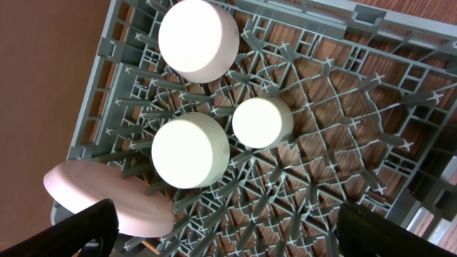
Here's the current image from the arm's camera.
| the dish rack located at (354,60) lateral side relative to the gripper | right |
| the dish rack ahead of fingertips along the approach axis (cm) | 25.6 |
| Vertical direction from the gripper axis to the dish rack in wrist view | up |
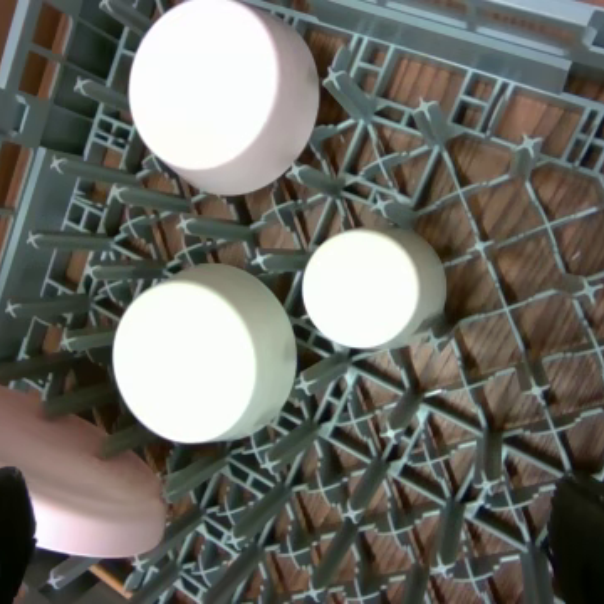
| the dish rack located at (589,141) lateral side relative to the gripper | right |
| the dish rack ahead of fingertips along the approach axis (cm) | 25.6 |
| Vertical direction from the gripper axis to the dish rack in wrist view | up |
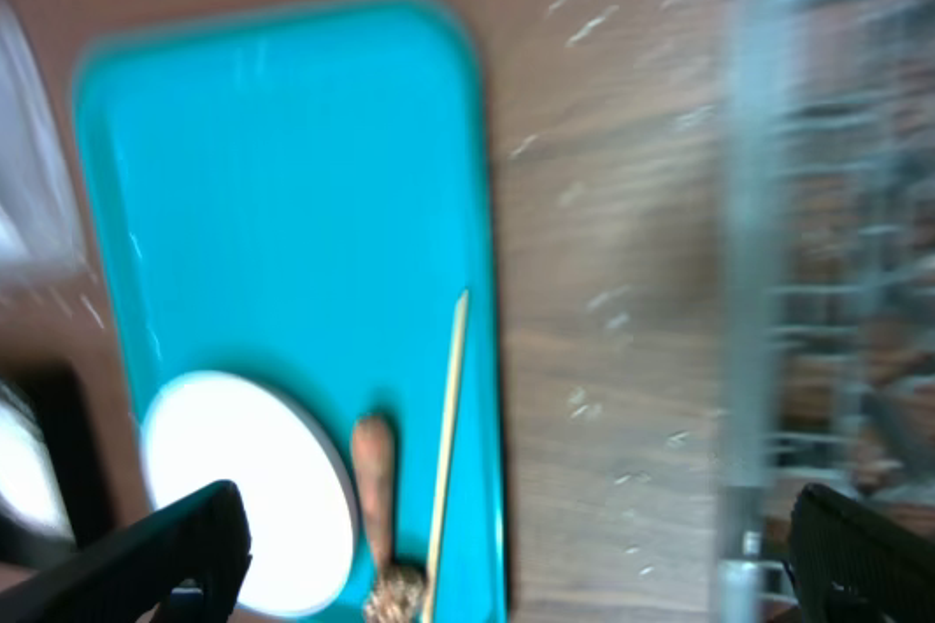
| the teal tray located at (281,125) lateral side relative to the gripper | left |
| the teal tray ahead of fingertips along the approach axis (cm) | 28.3 |
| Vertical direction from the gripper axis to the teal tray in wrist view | up |
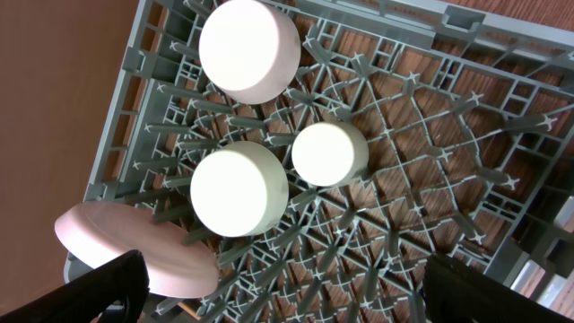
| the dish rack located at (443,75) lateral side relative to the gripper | right |
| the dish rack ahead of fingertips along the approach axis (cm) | 25.9 |
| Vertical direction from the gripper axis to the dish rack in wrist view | up |
